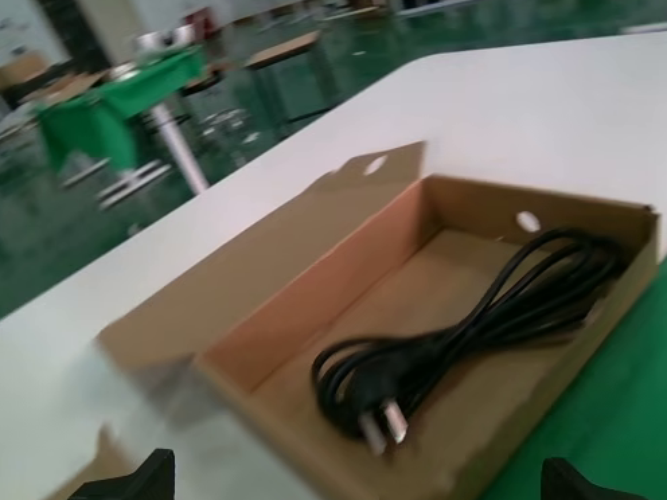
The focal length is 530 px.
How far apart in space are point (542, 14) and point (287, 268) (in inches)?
116.99

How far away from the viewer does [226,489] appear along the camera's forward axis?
296mm

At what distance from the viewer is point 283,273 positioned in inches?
14.63

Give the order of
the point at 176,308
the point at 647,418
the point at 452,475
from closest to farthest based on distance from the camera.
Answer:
the point at 452,475 → the point at 647,418 → the point at 176,308

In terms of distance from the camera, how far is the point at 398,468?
26.8 centimetres

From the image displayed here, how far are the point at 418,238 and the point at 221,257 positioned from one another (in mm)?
181

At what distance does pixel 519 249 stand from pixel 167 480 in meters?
0.30

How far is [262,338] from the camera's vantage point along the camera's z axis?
1.120 ft

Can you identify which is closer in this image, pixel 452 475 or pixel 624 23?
pixel 452 475

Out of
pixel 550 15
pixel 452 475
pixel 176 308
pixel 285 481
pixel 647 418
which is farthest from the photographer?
pixel 550 15

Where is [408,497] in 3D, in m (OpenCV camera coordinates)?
(0.036, 0.121, 0.254)

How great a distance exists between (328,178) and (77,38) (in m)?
5.27

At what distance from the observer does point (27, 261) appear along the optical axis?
2.70m

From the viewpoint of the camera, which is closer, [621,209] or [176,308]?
[621,209]

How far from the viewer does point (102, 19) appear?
193.05 inches

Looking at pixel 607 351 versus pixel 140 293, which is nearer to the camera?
pixel 607 351

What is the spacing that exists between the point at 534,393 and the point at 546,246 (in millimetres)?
138

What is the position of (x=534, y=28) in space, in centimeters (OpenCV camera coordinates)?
(103.4, -113.8, 272.3)

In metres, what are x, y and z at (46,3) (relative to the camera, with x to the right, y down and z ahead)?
(-2.548, -2.189, 4.677)

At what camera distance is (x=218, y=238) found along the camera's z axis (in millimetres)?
551

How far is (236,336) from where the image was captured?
0.33m

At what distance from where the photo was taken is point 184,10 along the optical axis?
17.243 feet

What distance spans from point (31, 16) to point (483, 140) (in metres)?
5.37
